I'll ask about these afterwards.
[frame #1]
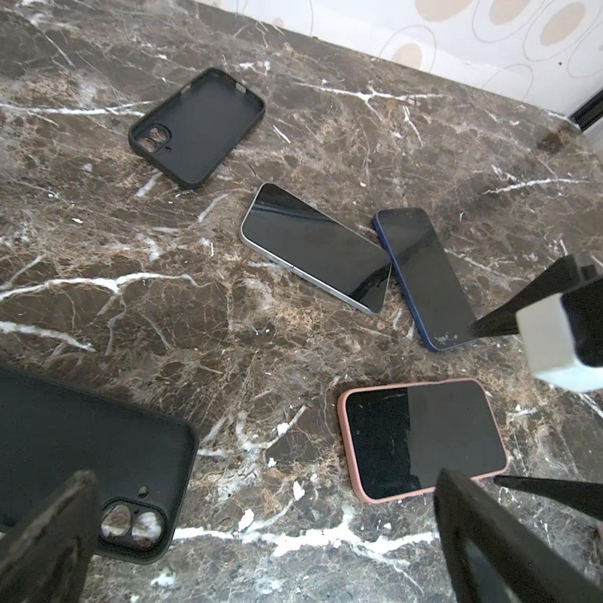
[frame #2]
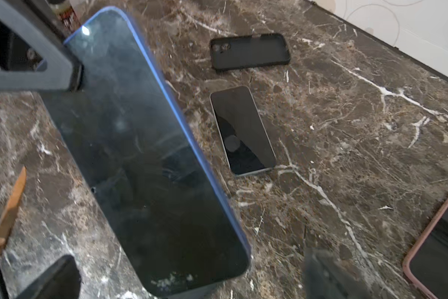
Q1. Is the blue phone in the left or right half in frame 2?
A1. Left.

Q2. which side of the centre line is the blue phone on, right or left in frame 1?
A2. Right.

